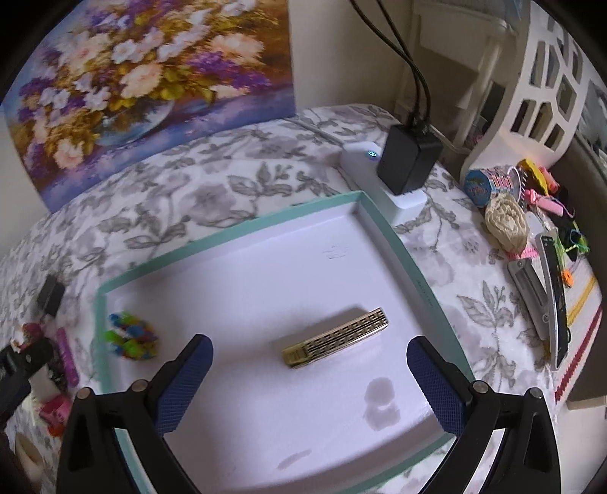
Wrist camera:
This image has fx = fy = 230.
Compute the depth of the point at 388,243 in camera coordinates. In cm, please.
20.5 cm
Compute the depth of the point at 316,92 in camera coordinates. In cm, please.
36.0 cm
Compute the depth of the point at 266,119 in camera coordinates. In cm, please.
33.5 cm
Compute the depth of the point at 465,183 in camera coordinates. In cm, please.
26.3 cm
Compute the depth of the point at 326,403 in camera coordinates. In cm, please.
15.5 cm
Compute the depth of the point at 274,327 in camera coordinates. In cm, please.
18.2 cm
